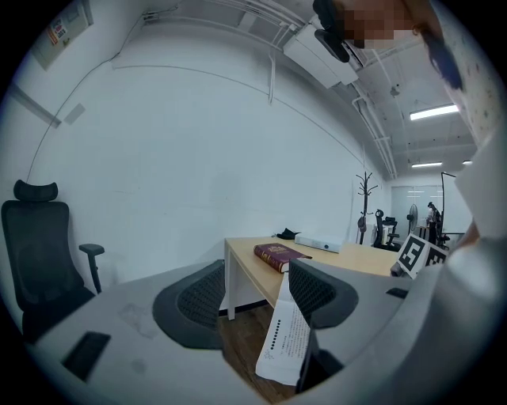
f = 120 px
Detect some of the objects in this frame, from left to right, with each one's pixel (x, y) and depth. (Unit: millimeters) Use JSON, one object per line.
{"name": "dark red book", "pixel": [278, 255], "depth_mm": 486}
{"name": "black cloth item", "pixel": [287, 234], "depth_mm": 1030}
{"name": "white box", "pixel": [333, 244], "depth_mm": 655}
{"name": "black cloth item", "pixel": [362, 225], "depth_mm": 1478}
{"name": "black coat rack", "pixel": [364, 191], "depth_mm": 1574}

